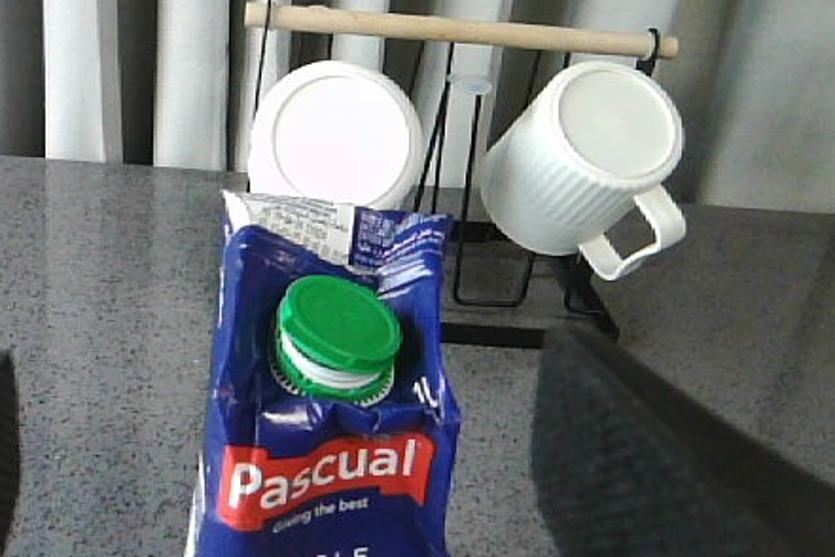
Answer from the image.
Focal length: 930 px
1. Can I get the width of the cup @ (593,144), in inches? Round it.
4 inches
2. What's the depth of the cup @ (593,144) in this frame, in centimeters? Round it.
47 centimeters
